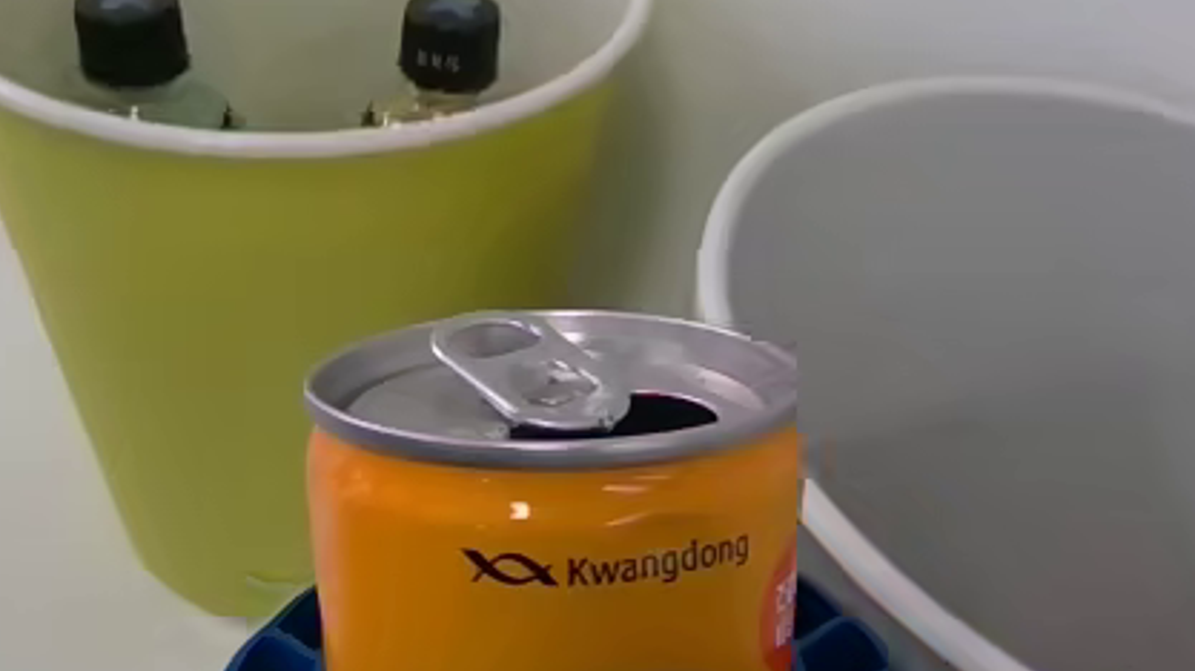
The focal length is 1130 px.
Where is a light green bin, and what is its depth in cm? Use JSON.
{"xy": [187, 311], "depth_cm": 28.8}
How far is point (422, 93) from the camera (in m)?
0.35
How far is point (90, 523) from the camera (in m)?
0.43
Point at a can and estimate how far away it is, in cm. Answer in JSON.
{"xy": [560, 623], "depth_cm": 9.9}
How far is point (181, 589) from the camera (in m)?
0.41
